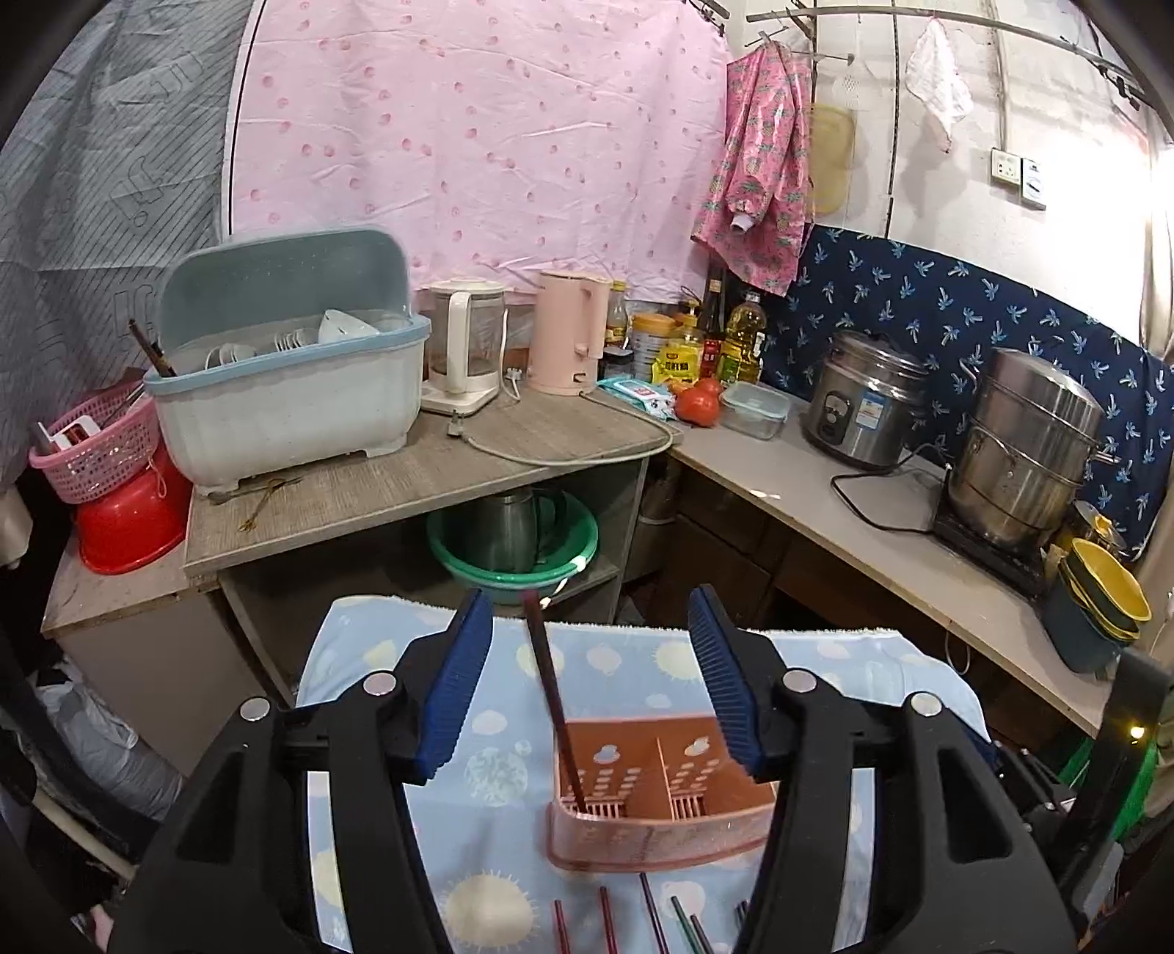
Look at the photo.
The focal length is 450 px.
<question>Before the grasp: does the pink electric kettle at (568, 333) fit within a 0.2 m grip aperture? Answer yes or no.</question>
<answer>yes</answer>
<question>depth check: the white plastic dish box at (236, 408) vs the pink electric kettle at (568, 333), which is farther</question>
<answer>the pink electric kettle</answer>
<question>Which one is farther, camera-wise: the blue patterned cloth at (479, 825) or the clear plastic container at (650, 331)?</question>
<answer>the clear plastic container</answer>
